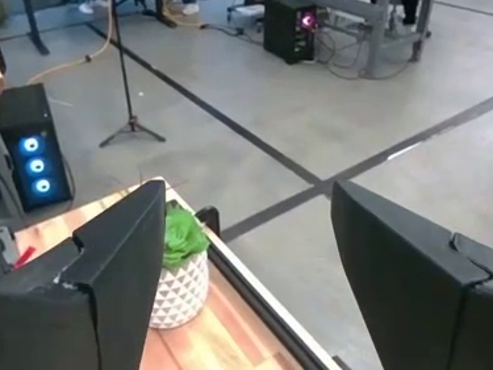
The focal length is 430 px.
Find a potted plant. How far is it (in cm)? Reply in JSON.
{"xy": [183, 282], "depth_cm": 60.2}
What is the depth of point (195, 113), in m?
3.081
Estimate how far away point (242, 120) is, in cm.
297.3
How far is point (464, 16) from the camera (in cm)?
474.3
